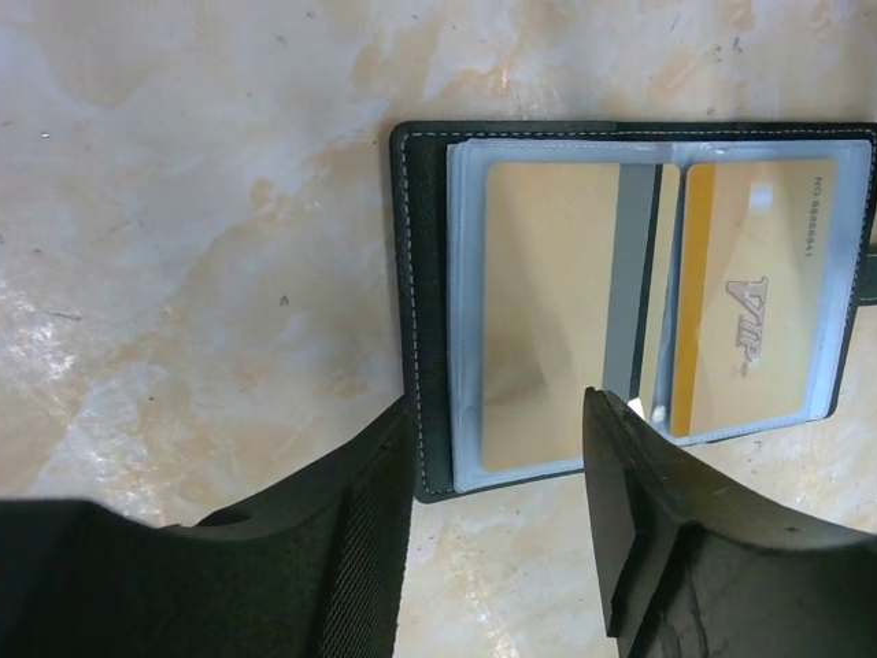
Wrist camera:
> The gold card at <758, 204> on the left side of the tool? (Y/N)
N
> Along the approach axis, how far is the gold card at <758, 204> ahead of the jaws (m)? A rough figure will do.
0.06 metres
> Estimate depth: the card holder at <424, 137>. Use m. A rough figure will do.
0.14 metres
> Need the left-right offset of the card holder at <424, 137> wrt the fingertips. Use m. A rough figure will do.
Left by 0.02 metres
